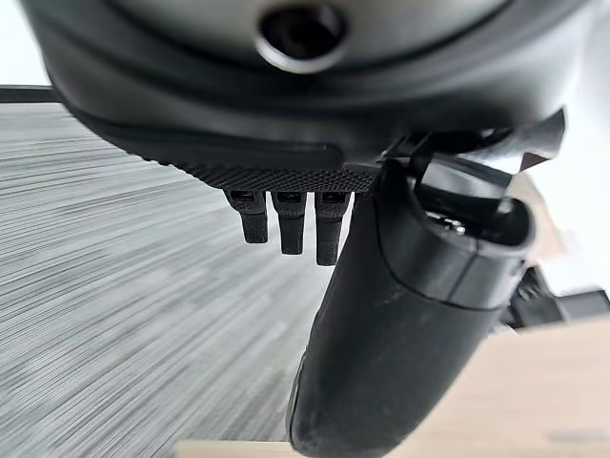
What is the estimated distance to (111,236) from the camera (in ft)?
1.823

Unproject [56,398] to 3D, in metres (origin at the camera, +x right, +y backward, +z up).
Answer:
(-0.391, -0.424, -0.237)

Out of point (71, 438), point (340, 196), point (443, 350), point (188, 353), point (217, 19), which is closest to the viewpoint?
point (217, 19)

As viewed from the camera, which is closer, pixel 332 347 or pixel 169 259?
pixel 332 347

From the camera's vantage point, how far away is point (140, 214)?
61.0cm

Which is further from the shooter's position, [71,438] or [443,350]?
[71,438]

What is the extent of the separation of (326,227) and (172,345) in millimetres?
548

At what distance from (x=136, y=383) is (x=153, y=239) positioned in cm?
27.4

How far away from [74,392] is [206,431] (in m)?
0.232

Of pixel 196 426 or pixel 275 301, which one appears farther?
pixel 275 301

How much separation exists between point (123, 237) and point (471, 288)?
2.176 feet

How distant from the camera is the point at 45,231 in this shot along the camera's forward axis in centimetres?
48.3

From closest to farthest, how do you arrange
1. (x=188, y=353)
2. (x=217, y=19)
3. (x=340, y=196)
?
(x=217, y=19) → (x=340, y=196) → (x=188, y=353)

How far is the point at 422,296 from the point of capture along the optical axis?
0.055m

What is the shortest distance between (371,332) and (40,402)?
0.583 meters

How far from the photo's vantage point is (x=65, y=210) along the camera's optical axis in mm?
515

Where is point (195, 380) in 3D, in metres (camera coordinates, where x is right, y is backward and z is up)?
(-0.241, -0.567, -0.277)

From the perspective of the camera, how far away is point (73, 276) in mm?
492

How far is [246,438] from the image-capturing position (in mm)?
592

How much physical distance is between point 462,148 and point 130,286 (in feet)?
2.085

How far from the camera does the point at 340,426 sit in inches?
2.97

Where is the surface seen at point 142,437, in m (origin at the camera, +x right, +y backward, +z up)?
(-0.294, -0.479, -0.331)

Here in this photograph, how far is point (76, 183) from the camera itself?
54.2cm
